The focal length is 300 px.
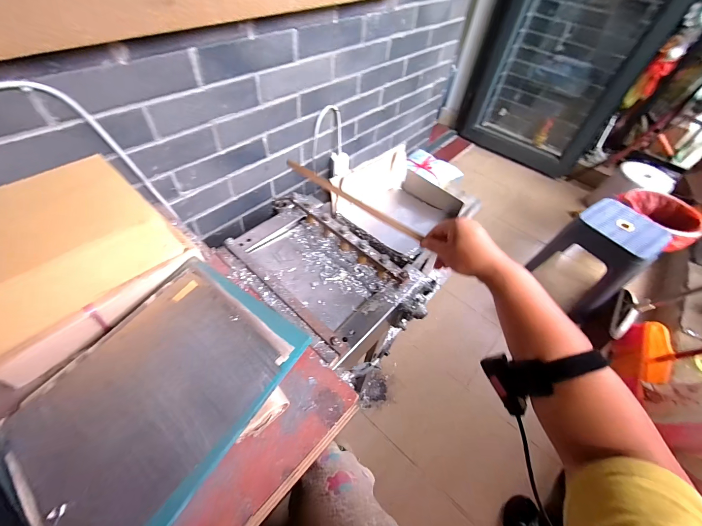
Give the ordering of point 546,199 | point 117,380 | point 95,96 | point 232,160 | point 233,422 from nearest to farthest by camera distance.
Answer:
point 233,422 → point 117,380 → point 95,96 → point 232,160 → point 546,199

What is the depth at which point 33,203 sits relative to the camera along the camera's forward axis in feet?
1.41

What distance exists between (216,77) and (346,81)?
382mm

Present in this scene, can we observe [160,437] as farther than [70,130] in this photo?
No

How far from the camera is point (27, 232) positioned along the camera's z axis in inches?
16.45

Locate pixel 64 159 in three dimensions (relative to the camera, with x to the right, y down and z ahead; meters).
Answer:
(-0.453, -0.165, 0.473)

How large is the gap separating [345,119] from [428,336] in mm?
813

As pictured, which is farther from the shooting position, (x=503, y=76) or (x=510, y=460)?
(x=503, y=76)

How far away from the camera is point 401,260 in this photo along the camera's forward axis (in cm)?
60.9

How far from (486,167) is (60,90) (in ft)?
6.18

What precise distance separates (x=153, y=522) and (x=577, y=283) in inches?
59.51

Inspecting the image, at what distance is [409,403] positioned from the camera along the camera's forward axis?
0.95 meters

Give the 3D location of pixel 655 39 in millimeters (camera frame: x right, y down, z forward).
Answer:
(1294, -953, 1271)

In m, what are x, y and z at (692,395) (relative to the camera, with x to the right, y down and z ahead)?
(1.006, 0.390, 0.881)

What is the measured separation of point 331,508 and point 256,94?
2.481 feet

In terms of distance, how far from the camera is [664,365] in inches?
37.07

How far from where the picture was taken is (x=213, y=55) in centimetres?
53.4

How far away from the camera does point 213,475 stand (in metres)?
0.34

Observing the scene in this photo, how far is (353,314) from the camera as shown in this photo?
0.49m

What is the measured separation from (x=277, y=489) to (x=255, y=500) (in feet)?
0.08

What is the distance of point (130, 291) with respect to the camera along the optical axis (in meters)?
0.42

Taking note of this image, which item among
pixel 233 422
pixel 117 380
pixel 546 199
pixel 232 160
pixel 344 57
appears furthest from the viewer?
pixel 546 199

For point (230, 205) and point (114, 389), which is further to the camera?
point (230, 205)
